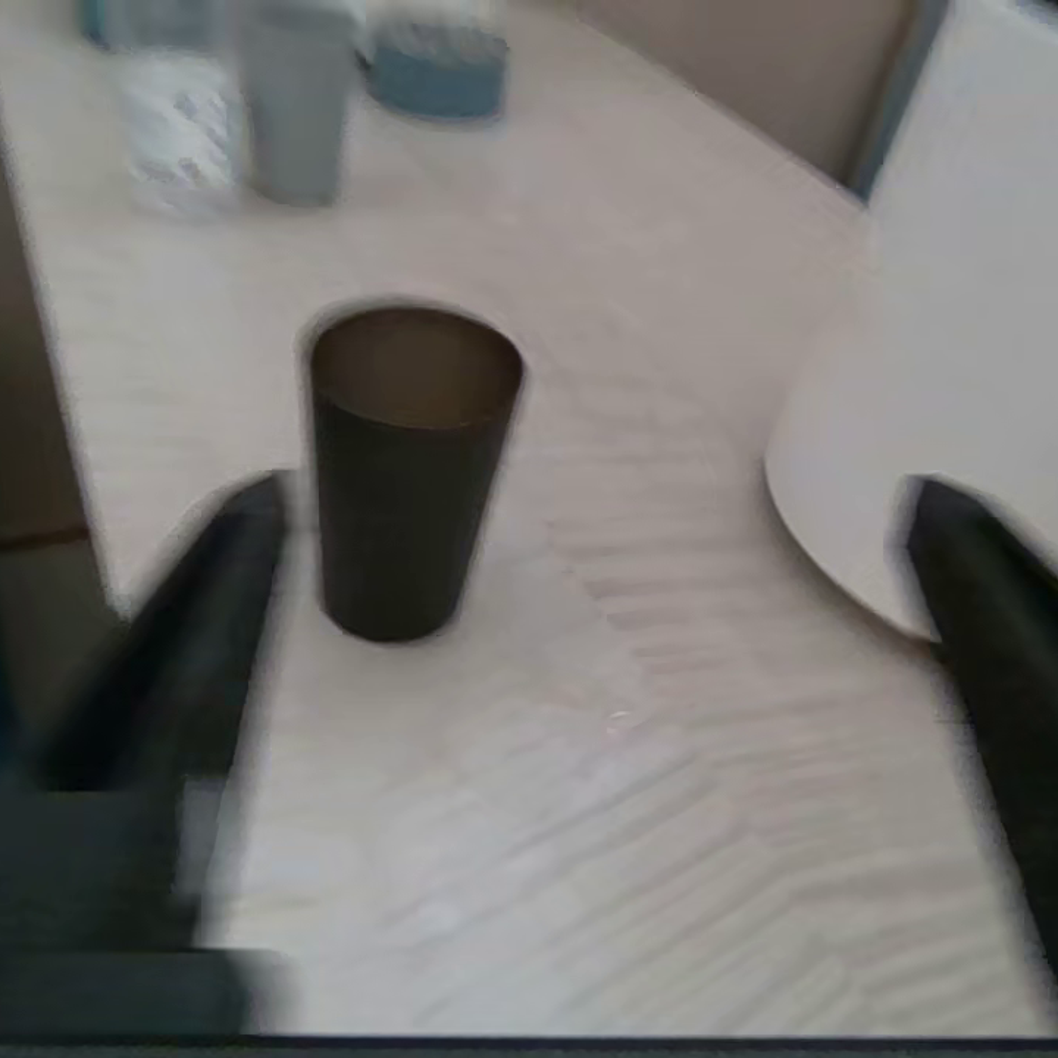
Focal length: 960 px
What's the overall length of the black tapered cup (inches)? -> 5.0 in
I'd like to know the width of the black tapered cup. Measure in inches. -> 2.4 in
If I'm looking through this camera, how far away is the black tapered cup (inches)? -> 13.8 in
